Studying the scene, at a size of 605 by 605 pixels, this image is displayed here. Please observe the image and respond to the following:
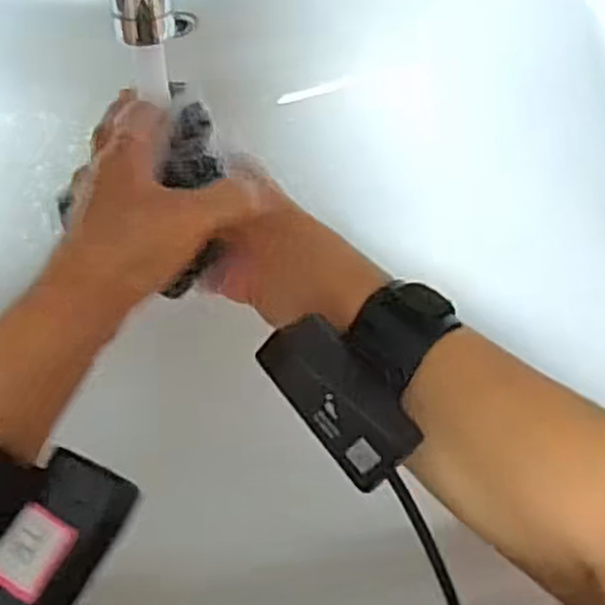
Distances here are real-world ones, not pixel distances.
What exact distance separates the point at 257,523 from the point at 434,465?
5.35 inches

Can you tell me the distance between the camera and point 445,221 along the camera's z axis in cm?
51.2

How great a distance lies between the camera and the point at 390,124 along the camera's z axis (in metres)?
0.52

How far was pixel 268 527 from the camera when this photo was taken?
1.392ft

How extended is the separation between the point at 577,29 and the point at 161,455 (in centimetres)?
34.8

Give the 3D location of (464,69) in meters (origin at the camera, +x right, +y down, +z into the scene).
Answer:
(0.110, -0.160, 0.494)

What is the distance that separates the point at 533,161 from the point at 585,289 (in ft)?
0.28

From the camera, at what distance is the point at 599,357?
1.479 feet

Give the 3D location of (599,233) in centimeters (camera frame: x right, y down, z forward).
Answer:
(17.8, -4.4, 45.3)

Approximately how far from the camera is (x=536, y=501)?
29.8 centimetres

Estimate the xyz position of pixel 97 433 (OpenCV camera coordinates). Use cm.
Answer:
(-10.5, 6.3, 40.2)

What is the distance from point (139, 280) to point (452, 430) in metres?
0.14

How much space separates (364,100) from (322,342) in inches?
10.15

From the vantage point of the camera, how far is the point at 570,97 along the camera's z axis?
0.46 metres

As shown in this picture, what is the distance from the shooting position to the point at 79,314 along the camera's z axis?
0.29 meters

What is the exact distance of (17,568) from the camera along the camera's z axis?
0.862 ft

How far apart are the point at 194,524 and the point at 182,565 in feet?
0.06

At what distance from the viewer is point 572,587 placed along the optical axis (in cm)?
30.6
